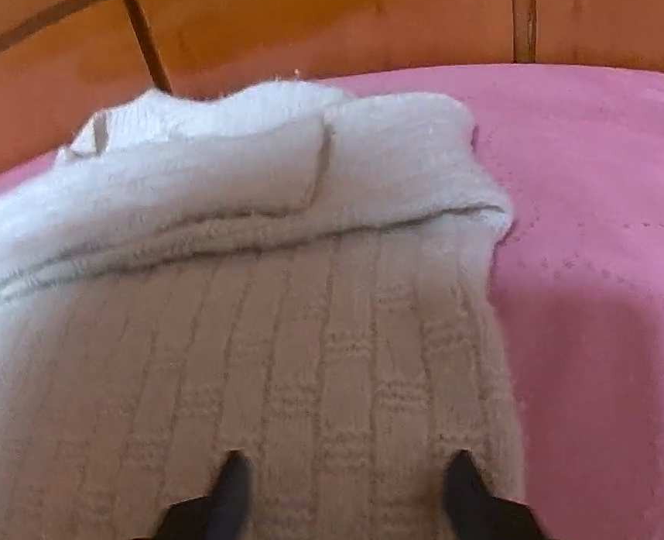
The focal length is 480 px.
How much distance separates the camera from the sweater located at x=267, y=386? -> 14.4 cm
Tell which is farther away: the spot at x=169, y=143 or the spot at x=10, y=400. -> the spot at x=169, y=143
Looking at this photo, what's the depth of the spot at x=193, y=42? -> 44.0 cm
